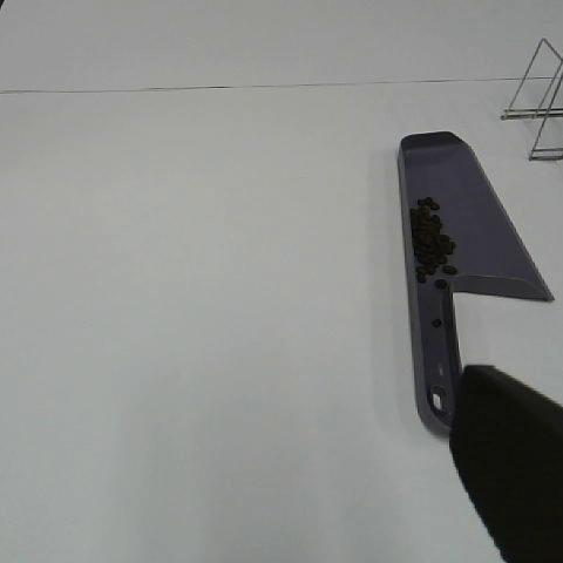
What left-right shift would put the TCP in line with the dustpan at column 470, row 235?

My estimate is 215 mm right.

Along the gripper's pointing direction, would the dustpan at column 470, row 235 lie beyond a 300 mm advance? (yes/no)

yes

